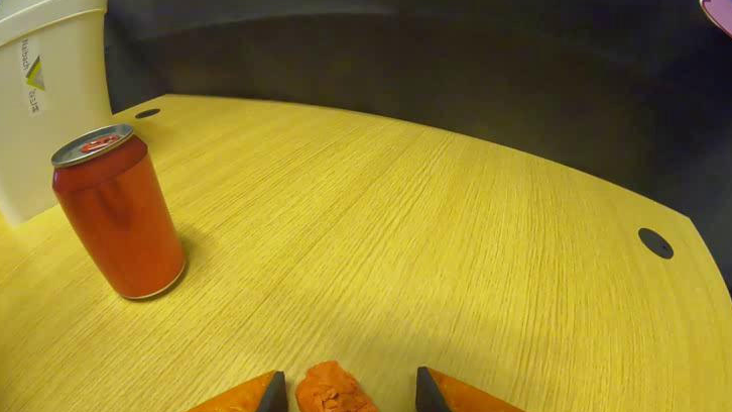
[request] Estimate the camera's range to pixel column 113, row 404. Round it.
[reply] 4 inches
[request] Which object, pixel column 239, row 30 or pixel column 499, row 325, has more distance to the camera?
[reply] Pixel column 239, row 30
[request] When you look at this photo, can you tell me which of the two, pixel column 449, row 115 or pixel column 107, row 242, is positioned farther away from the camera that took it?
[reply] Pixel column 449, row 115
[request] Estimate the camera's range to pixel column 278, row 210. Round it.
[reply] 10 inches
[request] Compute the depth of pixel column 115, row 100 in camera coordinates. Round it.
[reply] 22 inches
